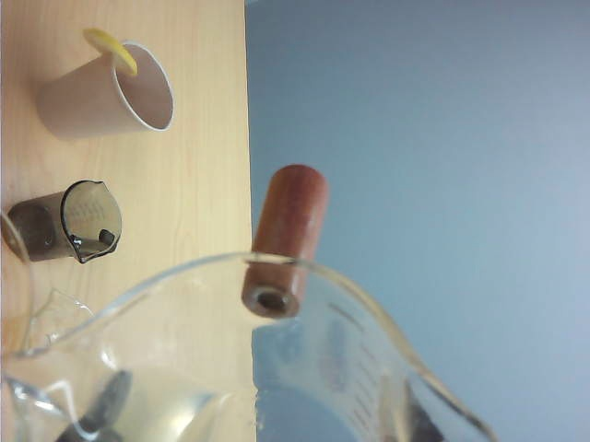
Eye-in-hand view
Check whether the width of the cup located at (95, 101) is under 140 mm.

yes

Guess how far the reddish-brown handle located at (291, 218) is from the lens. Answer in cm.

I'd estimate 11.0 cm.

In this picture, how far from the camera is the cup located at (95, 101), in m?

The depth is 0.336 m.

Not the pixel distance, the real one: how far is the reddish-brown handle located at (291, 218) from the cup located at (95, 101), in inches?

About 11.6 in apart.

